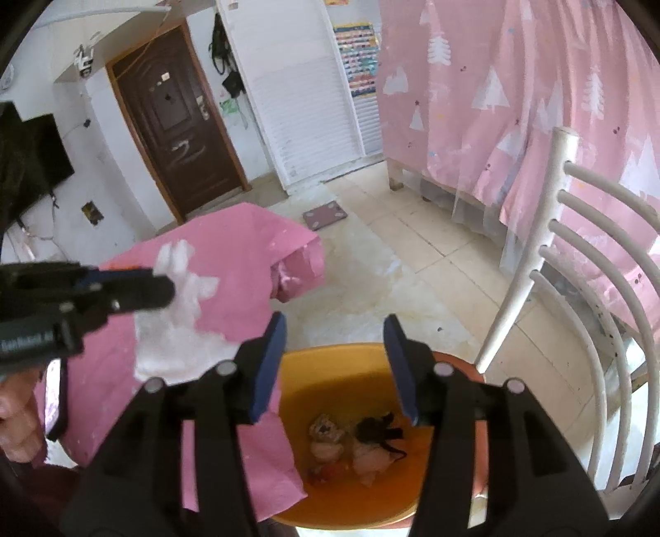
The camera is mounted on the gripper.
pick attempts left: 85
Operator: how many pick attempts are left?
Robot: There are 85 pick attempts left.
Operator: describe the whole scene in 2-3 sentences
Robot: Two dark gripper fingers point into the room from the bottom of the frame, with an open yellow-orange tub holding a few small items between them. A pink cover with a crumpled white piece on it is on the left, and a white curved metal rail is on the right. Behind are a tiled floor, a brown door, a white slatted panel and a pink curtain with white tree shapes.
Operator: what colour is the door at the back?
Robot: The door is dark brown.
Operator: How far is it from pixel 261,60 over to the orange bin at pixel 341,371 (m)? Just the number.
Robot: 1.93
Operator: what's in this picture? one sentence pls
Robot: A wrist-view shot of a home interior, with dark gripper jaws over a round tub holding a few small items, next to a pink-covered surface.
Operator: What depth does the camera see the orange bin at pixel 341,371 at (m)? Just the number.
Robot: 0.31
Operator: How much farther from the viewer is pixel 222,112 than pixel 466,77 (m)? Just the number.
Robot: 1.13
